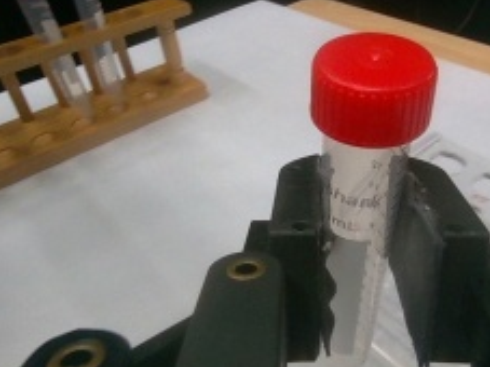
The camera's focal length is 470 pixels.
**Does the red cap measure less than 3.6 centimeters from side to side? Return JSON.**
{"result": true}

**Quick one: depth of the red cap (cm)? Return JSON.**
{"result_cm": 5.8}

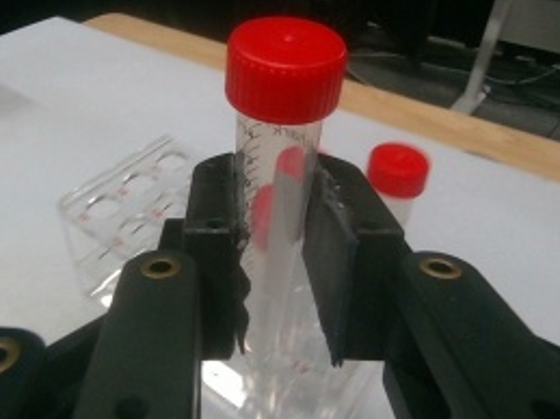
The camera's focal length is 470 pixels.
**Quick one: depth of the red cap (cm)? Return JSON.**
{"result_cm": 6.3}

